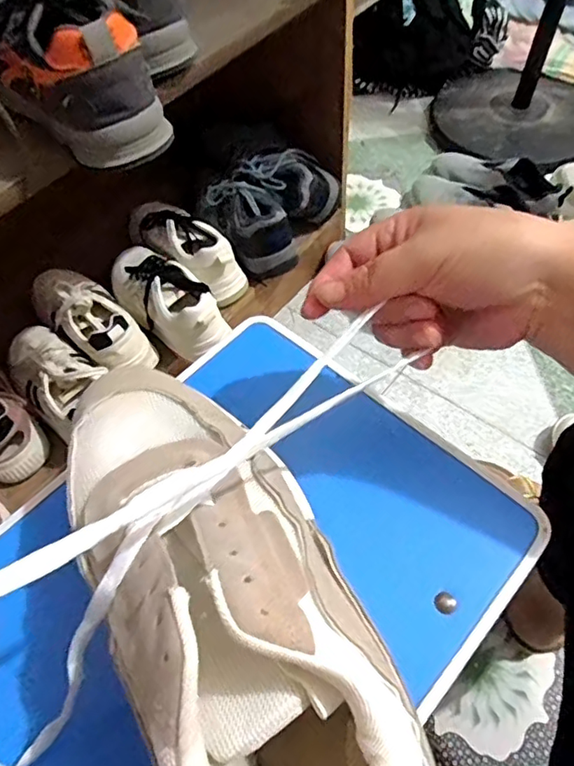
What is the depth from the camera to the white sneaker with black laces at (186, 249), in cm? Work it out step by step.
Opposite edges: (136, 207), (247, 290)
Physical size parallel to the image plane ≈ 21.8 cm
Size in the image = √((247 - 136)² + (290 - 207)²) = 139 px
Focal length ≈ 540 px
Distance from the camera = focal length · physical size / size in the image = 540 · 21.8 / 139 = 84.7 cm
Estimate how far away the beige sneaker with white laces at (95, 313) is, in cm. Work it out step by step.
Opposite edges: (36, 277), (155, 368)
Physical size parallel to the image plane ≈ 21.3 cm
Size in the image = √((155 - 36)² + (368 - 277)²) = 150 px
Distance from the camera = focal length · physical size / size in the image = 540 · 21.3 / 150 = 76.7 cm
